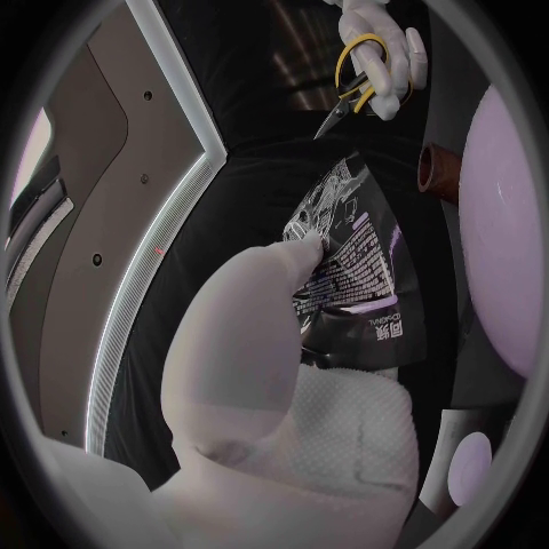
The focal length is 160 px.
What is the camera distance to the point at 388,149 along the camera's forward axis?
2.379 feet

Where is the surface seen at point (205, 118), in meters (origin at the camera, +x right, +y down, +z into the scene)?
(-0.657, -1.156, 1.070)

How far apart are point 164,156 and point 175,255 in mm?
672

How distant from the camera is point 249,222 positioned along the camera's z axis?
3.007 feet

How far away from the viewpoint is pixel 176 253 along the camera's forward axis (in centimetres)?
106.3

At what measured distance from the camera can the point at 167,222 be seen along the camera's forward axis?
1086 millimetres

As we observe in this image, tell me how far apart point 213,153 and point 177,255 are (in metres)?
0.889

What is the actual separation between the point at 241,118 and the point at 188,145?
51.8 centimetres

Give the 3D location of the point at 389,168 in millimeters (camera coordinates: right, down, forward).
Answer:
(674, -507, 699)

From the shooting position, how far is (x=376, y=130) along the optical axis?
759 millimetres

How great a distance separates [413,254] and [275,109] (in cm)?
125.4

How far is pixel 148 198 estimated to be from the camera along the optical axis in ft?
2.983

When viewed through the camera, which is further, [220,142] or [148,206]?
[220,142]

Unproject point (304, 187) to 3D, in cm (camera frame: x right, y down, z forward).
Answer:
(17.5, -43.7, 89.6)

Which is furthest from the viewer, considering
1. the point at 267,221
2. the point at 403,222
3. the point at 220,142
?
the point at 220,142

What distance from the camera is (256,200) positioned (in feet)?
3.247

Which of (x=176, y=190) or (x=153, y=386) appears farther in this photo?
(x=176, y=190)

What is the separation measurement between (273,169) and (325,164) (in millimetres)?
392

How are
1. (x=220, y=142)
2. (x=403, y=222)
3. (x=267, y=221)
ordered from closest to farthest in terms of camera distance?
(x=403, y=222) → (x=267, y=221) → (x=220, y=142)

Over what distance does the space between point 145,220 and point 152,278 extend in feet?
1.257

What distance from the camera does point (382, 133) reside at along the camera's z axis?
29.32 inches

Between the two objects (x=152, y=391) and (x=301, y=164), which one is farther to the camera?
(x=301, y=164)

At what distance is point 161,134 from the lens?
2.755ft
